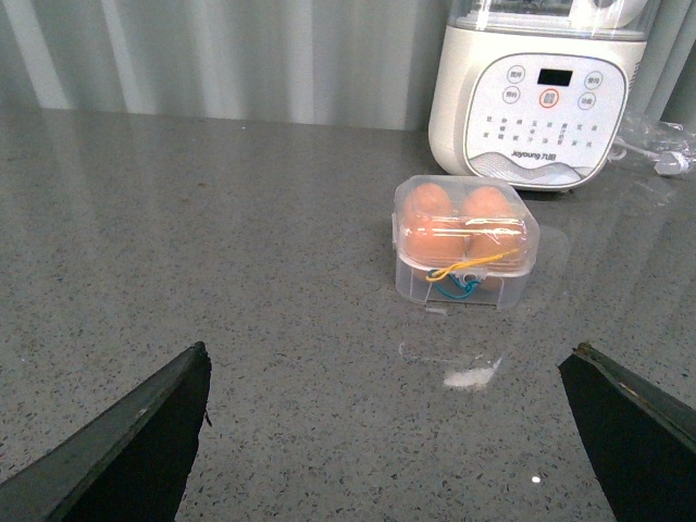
the shut box at <464, 252> lateral side: right
the shut box at <464, 252> distance from viewpoint: 29.3 centimetres
